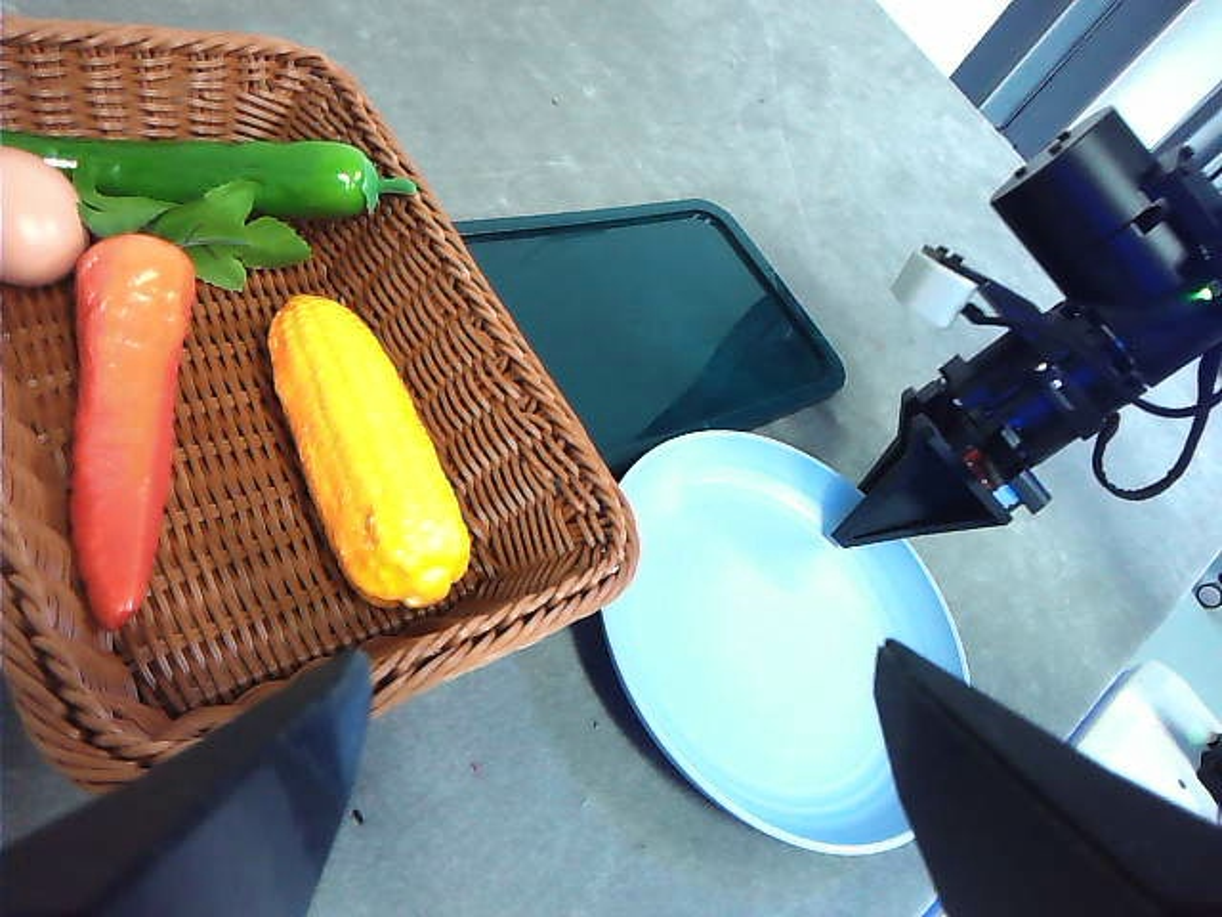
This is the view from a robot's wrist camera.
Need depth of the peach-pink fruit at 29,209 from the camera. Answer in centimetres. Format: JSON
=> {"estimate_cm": 30.0}
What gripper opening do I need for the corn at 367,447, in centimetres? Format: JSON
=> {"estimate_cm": 4.5}
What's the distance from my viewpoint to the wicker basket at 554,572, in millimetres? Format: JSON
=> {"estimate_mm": 319}
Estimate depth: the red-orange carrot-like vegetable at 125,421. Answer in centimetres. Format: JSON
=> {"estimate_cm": 28.3}
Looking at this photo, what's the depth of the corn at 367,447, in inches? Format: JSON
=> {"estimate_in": 12.0}
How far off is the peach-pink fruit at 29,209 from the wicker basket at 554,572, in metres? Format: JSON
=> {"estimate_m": 0.221}
